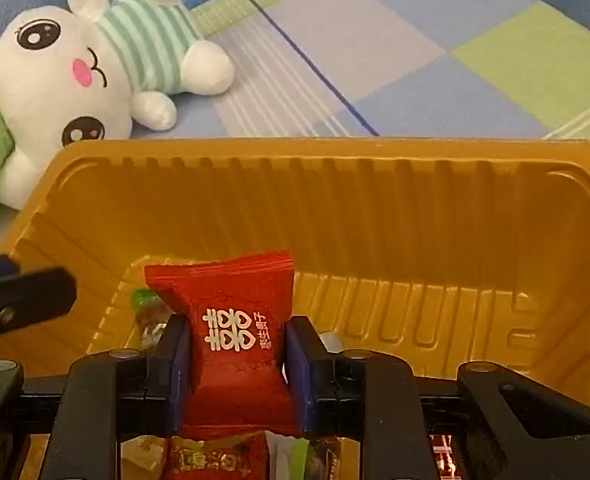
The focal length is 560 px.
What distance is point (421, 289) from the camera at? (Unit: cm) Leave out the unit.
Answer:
25.2
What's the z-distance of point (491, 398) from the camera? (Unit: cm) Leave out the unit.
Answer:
8.2
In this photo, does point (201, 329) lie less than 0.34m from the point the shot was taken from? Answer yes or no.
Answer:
yes
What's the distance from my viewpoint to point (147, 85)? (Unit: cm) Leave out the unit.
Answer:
37.6
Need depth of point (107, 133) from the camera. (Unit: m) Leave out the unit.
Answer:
0.362
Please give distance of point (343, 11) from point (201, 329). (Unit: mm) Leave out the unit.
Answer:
341
